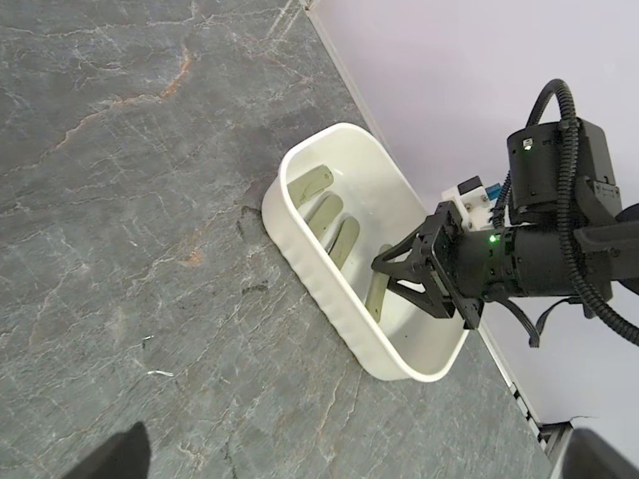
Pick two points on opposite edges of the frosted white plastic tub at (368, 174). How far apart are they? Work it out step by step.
True size ≈ 24.7 cm
Edge pixels: (294, 146), (450, 367)
Size in the image = √((450 − 294)² + (367 − 146)²) = 271 px
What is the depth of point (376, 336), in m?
0.37
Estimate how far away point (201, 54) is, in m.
0.47
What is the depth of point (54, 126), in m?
0.34
